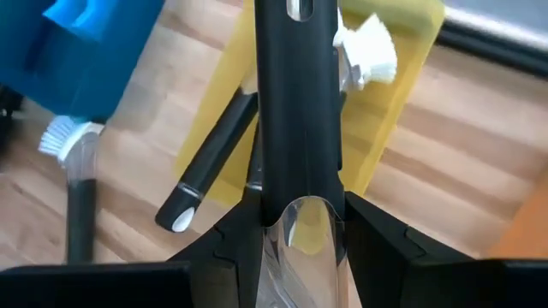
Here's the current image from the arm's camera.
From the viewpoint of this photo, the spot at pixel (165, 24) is 0.385m away.
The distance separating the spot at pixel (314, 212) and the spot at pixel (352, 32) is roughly 0.245m.
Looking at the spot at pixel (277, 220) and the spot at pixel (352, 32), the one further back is the spot at pixel (352, 32).
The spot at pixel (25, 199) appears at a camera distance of 0.426m.
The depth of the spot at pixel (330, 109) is 0.089m.
